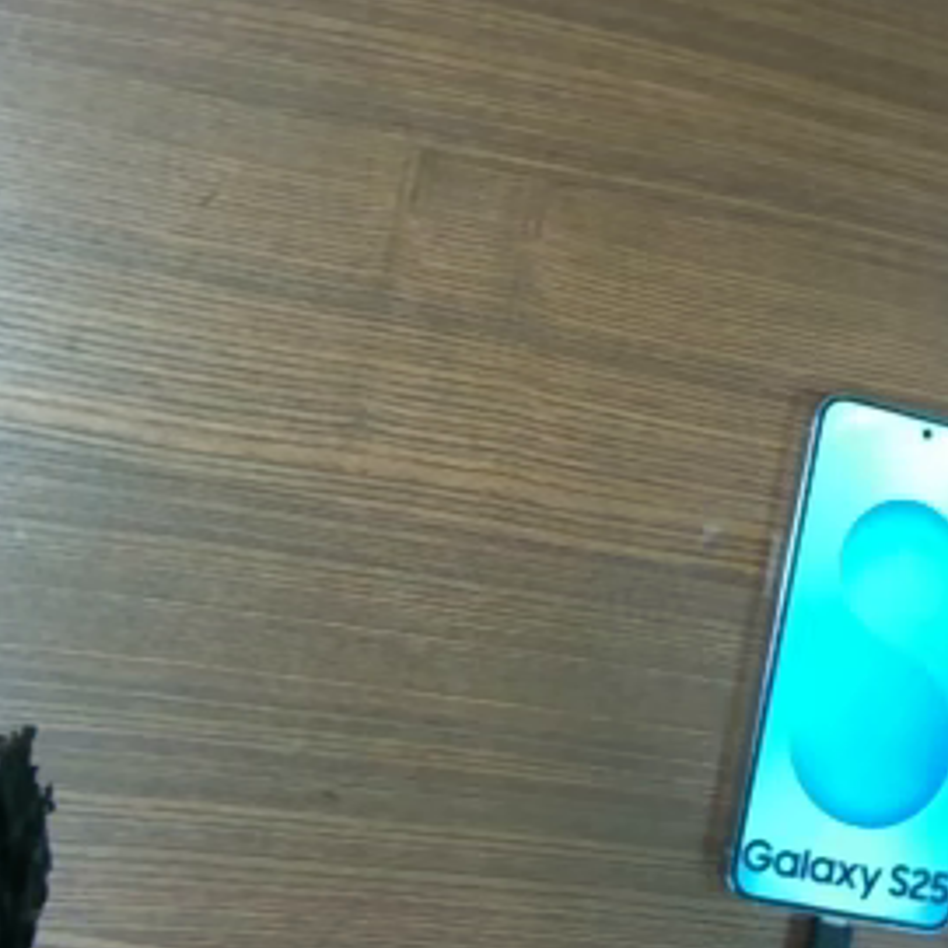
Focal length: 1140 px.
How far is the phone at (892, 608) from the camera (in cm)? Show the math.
Physical size ≈ 14.5 cm
Edge pixels: (840, 913), (925, 416)
Size in pixels = √((925 − 840)² + (913 − 416)²) = 504 px
Distance = focal length × physical size ÷ size in pixels = 1140 × 14.5 ÷ 504 = 32.8 cm
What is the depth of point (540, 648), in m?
0.316
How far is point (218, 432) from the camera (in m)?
0.303
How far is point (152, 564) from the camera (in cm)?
29.6
